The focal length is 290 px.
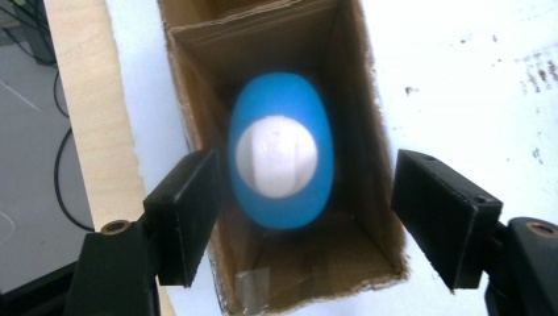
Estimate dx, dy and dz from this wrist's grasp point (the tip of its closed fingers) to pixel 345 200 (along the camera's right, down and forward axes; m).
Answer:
(0.054, 0.033, 0.160)

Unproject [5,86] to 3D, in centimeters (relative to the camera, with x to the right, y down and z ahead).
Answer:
(-99.4, -26.2, 103.3)

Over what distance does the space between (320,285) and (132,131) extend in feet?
0.882

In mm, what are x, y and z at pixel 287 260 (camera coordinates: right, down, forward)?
(6, 72, 201)

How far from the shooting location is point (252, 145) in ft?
0.360

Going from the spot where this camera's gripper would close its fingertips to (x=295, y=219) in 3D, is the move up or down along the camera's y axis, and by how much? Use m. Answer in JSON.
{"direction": "down", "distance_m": 0.022}

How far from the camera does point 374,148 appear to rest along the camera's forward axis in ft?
0.494

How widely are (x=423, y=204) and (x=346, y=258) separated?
0.103m

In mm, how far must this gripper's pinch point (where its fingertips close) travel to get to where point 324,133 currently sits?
35

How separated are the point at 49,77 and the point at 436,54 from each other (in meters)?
1.235

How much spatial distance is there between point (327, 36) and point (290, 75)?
56mm

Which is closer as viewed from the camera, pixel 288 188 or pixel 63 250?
pixel 288 188

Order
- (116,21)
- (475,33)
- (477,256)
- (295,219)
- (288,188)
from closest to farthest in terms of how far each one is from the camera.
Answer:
(477,256) < (288,188) < (295,219) < (475,33) < (116,21)

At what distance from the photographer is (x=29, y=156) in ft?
3.355

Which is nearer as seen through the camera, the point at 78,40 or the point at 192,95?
the point at 192,95

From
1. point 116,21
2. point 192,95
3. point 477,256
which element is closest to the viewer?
point 477,256

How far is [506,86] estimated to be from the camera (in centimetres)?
29.2

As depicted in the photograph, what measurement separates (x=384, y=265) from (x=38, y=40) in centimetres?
129.1

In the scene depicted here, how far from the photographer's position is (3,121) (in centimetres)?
103.3

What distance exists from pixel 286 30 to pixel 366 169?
9.6 cm

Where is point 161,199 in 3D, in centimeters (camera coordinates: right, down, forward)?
(-2.8, 1.0, 6.8)

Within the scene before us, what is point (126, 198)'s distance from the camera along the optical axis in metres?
0.334

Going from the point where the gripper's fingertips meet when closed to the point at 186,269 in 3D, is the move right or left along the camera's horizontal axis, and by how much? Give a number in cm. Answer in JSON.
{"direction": "left", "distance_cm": 3.4}

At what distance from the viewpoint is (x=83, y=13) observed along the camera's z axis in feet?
1.116

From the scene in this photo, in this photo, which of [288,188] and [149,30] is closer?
[288,188]

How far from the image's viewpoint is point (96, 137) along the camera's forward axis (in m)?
0.339

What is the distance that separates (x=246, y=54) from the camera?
0.615 feet
